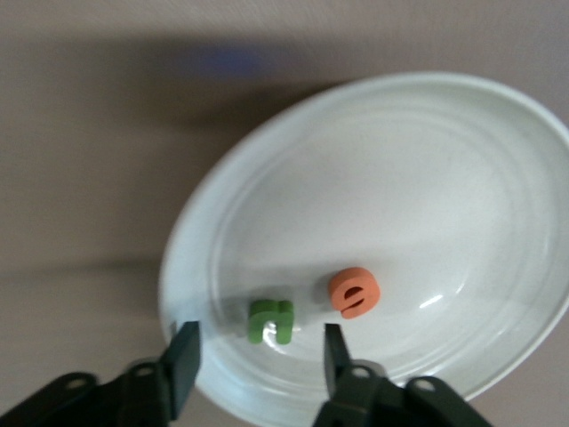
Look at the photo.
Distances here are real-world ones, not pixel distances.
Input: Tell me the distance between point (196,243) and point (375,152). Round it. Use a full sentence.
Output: Point (196,243) and point (375,152) sit about 9 centimetres from each other.
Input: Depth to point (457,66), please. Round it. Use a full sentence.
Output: The z-distance from the camera to point (457,66) is 14 centimetres.
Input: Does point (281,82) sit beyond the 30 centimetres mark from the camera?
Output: no
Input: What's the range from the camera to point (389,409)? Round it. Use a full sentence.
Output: The z-distance from the camera to point (389,409) is 10 centimetres.
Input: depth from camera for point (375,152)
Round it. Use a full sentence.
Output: Along the camera's viewing axis, point (375,152) is 15 centimetres out.
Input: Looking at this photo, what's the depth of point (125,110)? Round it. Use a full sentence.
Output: The distance between the lens and point (125,110) is 13 centimetres.
